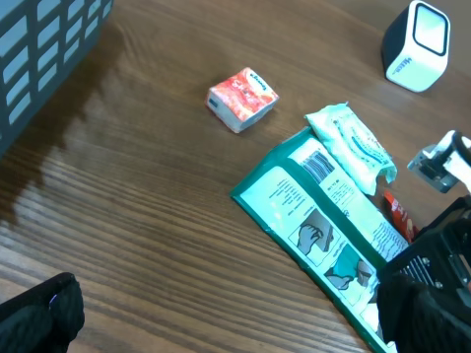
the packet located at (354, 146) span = 10 centimetres
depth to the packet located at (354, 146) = 38 centimetres
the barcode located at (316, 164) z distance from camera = 36 centimetres
